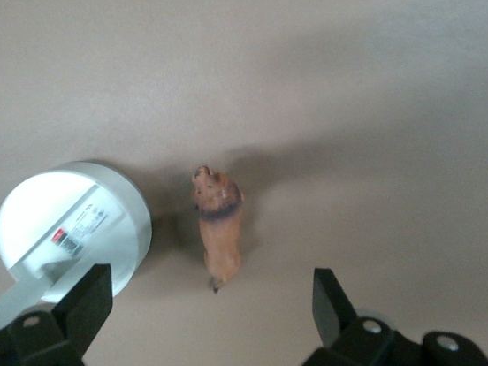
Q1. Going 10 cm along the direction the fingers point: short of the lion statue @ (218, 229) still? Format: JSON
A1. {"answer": false}

